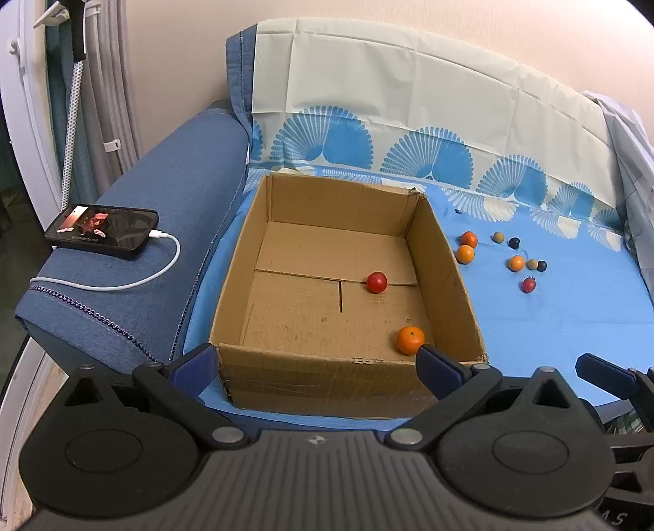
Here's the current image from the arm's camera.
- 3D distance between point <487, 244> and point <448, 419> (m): 0.67
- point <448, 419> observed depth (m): 0.06
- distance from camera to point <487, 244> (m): 0.62
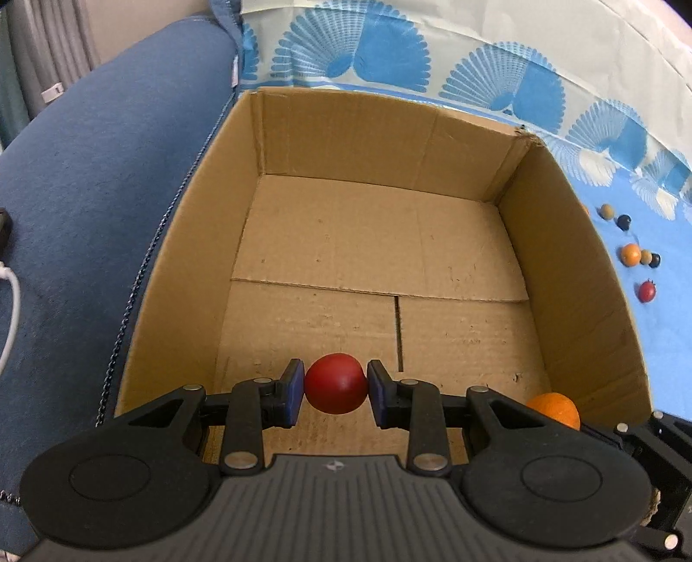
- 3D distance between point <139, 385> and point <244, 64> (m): 0.51
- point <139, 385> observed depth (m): 0.11
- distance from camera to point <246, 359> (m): 0.22
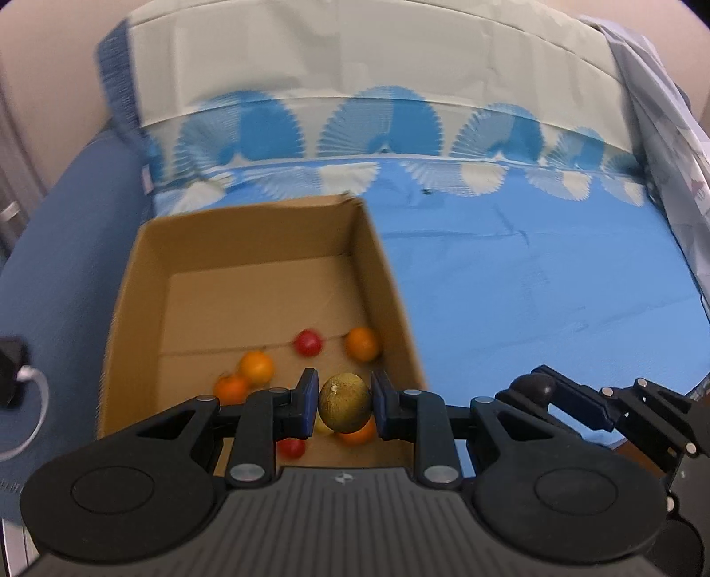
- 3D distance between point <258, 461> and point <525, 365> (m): 0.43
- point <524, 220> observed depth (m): 0.57
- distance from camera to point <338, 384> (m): 0.13
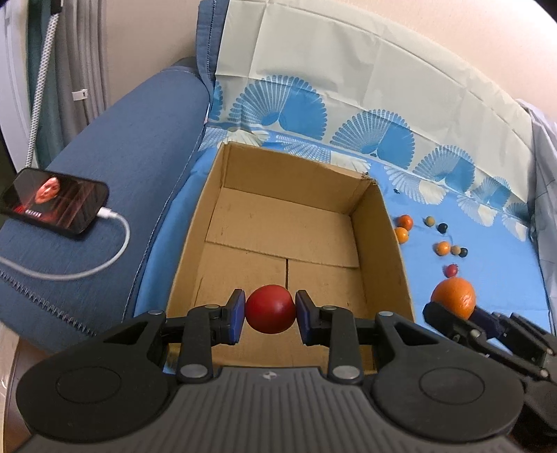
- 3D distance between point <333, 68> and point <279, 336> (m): 0.62
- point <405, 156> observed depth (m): 0.70
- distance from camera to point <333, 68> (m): 0.55
